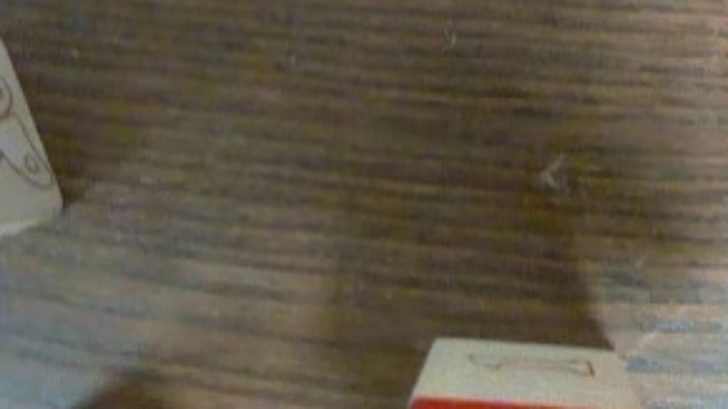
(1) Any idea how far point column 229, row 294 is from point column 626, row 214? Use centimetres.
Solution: 7 cm
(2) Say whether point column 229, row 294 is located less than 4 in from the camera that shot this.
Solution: no
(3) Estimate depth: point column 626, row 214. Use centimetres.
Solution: 13 cm
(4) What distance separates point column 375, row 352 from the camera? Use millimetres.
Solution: 135 mm
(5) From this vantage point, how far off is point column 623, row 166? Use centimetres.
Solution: 13 cm
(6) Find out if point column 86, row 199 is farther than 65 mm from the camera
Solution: yes
